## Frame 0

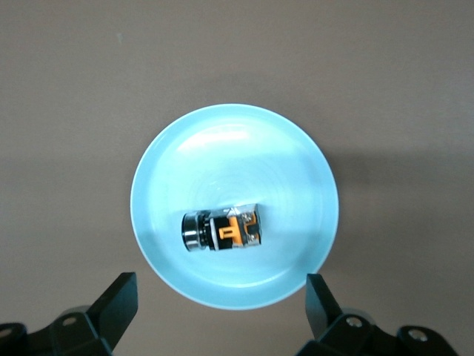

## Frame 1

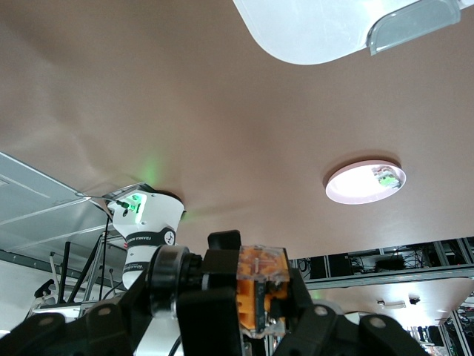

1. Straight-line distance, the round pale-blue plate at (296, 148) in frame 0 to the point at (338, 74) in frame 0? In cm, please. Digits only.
7.5
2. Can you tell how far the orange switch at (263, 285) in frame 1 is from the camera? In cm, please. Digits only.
12.6
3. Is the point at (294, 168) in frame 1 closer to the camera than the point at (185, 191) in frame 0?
no
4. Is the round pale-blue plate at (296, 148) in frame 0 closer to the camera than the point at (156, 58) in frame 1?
yes
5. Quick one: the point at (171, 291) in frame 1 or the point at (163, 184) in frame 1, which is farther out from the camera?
point at (163, 184) in frame 1
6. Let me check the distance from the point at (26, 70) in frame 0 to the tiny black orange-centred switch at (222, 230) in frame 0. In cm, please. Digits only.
24.5
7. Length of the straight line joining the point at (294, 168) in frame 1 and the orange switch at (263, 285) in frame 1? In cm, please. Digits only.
55.1
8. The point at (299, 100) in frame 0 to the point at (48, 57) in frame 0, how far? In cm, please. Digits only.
24.1
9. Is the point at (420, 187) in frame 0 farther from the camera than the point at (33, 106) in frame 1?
no
